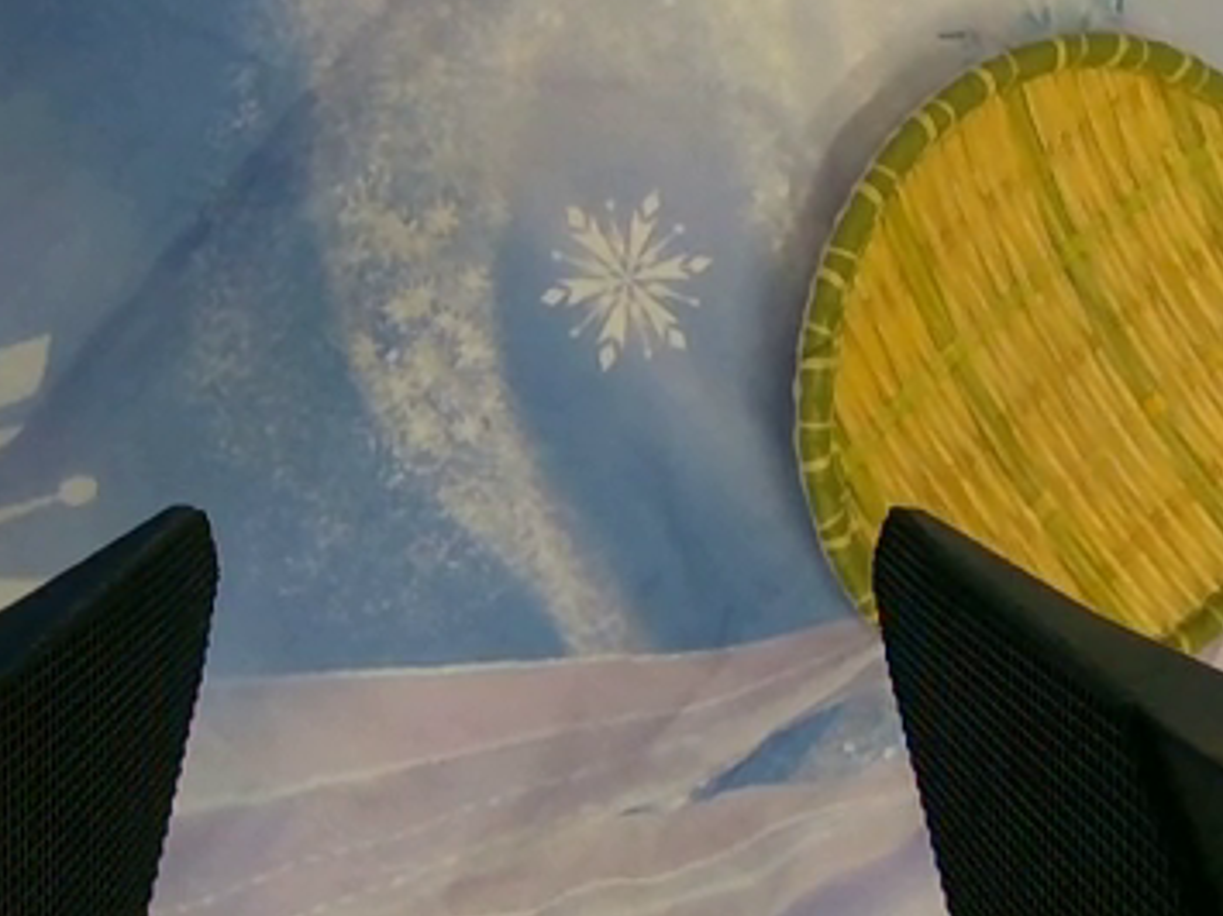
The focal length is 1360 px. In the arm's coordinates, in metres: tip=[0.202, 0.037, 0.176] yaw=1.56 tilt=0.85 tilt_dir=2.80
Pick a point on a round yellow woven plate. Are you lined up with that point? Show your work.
Round yellow woven plate: at (1069, 352)
Going straight down, the gripper lands at: (295, 404)
Offset right in the image ≈ 0.207 m
Offset up in the image ≈ 0.007 m
Image right, in the arm's axes = (cos(yaw), sin(yaw)) = (cos(1.56), sin(1.56)) = (0.011, 1.000)
Image up, in the arm's axes = (-sin(yaw), cos(yaw)) = (-1.000, 0.011)
Move = offset right × image right + offset up × image up = 0.207 × (0.011, 1.000) + 0.007 × (-1.000, 0.011) = (-0.005, 0.207) m
New position = tip + move = (0.202, 0.037) + (-0.005, 0.207) = (0.197, 0.244) m
Distance to move = √((-0.005)² + 0.207²) = 0.207 m
Lined up (within 0.02 m)? 0.207 ≥ 0.02, so no
